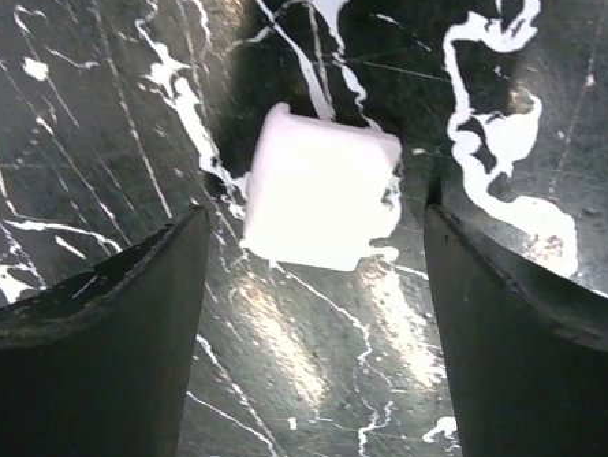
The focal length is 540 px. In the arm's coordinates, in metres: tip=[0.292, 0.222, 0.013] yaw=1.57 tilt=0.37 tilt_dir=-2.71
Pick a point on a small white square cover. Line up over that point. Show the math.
Small white square cover: at (321, 174)
Going straight down, the gripper lands at: (318, 222)
Error right in the image ~ 0.001 m
Error up in the image ~ 0.017 m
Image right, in the arm's axes = (cos(yaw), sin(yaw)) = (cos(1.57), sin(1.57)) = (0.001, 1.000)
Image up, in the arm's axes = (-sin(yaw), cos(yaw)) = (-1.000, 0.001)
Move = error right * image right + error up * image up = 0.001 * (0.001, 1.000) + 0.017 * (-1.000, 0.001) = (-0.017, 0.001) m
Target = tip + move = (0.292, 0.222) + (-0.017, 0.001) = (0.275, 0.223) m
Length of the move = sqrt((-0.017)**2 + 0.001**2) = 0.017 m
Already lined up (within 0.02 m)? 0.017 < 0.02, so yes
